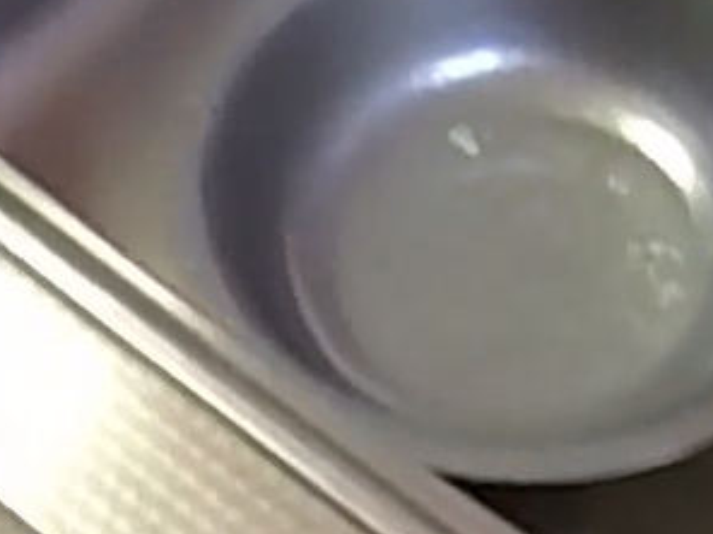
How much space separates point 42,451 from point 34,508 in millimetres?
21

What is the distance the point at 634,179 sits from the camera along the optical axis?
792mm

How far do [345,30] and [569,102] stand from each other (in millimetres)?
122

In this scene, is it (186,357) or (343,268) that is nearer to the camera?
(186,357)

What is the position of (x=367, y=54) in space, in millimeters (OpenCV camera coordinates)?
(6, -111, 812)

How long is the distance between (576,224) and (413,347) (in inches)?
4.20

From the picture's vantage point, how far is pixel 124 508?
1.748ft

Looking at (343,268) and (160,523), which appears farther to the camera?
(343,268)

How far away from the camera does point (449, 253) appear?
79.1 centimetres

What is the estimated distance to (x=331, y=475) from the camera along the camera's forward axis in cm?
53.0

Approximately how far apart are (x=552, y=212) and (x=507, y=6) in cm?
11.0

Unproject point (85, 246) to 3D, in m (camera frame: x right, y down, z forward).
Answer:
(-0.101, -0.007, 0.588)

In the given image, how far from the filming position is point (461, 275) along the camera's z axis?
0.786 m

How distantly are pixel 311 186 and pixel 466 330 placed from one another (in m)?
0.112

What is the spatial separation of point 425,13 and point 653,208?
0.156 meters

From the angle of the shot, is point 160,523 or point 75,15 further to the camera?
point 75,15

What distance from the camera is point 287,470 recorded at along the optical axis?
1.747 feet

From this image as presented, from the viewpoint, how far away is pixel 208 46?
813mm

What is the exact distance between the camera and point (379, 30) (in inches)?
31.86

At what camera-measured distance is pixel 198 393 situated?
0.552 metres

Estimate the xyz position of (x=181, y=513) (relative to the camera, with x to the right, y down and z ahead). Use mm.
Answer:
(-59, 84, 529)
